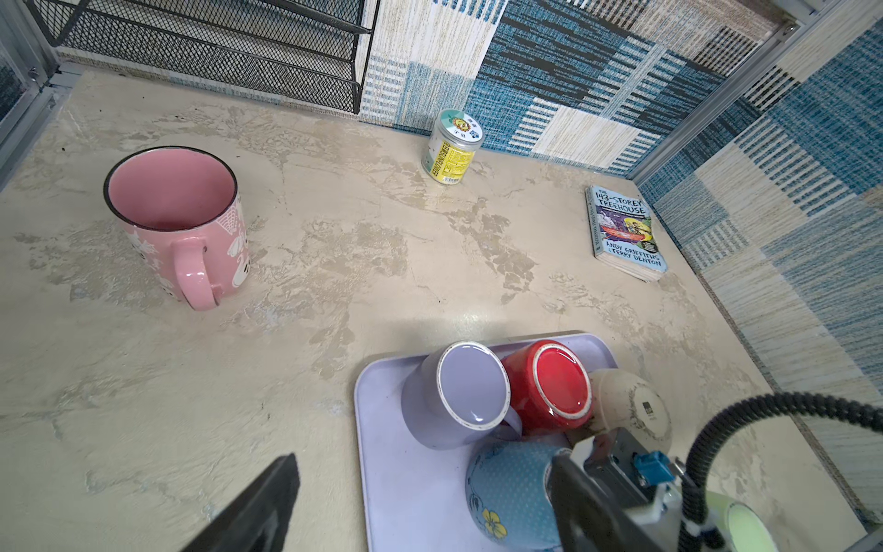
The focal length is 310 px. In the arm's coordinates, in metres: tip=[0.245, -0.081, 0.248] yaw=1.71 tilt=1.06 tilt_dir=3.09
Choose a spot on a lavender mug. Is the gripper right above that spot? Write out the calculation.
Lavender mug: at (470, 391)
Where the gripper would land: (338, 465)
Gap right in the image ≈ 0.099 m
Gap up in the image ≈ 0.051 m
Image right, in the arm's axes = (cos(yaw), sin(yaw)) = (cos(1.71), sin(1.71)) = (-0.139, 0.990)
Image up, in the arm's axes = (-sin(yaw), cos(yaw)) = (-0.990, -0.139)
Move = gap right * image right + gap up * image up = 0.099 * (-0.139, 0.990) + 0.051 * (-0.990, -0.139) = (-0.064, 0.091) m
Goal = tip + move = (0.245, -0.081) + (-0.064, 0.091) = (0.181, 0.010) m
Length of the move = sqrt((-0.064)^2 + 0.091^2) = 0.111 m
Lined up (within 0.02 m)? 0.111 >= 0.02, so no
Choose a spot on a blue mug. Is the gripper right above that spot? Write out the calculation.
Blue mug: at (506, 492)
Where the gripper would land: (338, 465)
Gap right in the image ≈ 0.136 m
Gap up in the image ≈ -0.021 m
Image right, in the arm's axes = (cos(yaw), sin(yaw)) = (cos(1.71), sin(1.71)) = (-0.139, 0.990)
Image up, in the arm's axes = (-sin(yaw), cos(yaw)) = (-0.990, -0.139)
Move = gap right * image right + gap up * image up = 0.136 * (-0.139, 0.990) + (-0.021) * (-0.990, -0.139) = (0.002, 0.138) m
Goal = tip + move = (0.245, -0.081) + (0.002, 0.138) = (0.247, 0.057) m
Length of the move = sqrt(0.002^2 + 0.138^2) = 0.138 m
Lined up (within 0.02 m)? 0.138 >= 0.02, so no
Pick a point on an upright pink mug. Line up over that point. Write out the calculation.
Upright pink mug: at (176, 215)
Where the gripper would land: (338, 465)
Gap right in the image ≈ -0.187 m
Gap up in the image ≈ 0.199 m
Image right, in the arm's axes = (cos(yaw), sin(yaw)) = (cos(1.71), sin(1.71)) = (-0.139, 0.990)
Image up, in the arm's axes = (-sin(yaw), cos(yaw)) = (-0.990, -0.139)
Move = gap right * image right + gap up * image up = -0.187 * (-0.139, 0.990) + 0.199 * (-0.990, -0.139) = (-0.171, -0.213) m
Goal = tip + move = (0.245, -0.081) + (-0.171, -0.213) = (0.074, -0.294) m
Length of the move = sqrt((-0.171)^2 + (-0.213)^2) = 0.273 m
Lined up to begin with (within 0.02 m)? 0.273 >= 0.02, so no
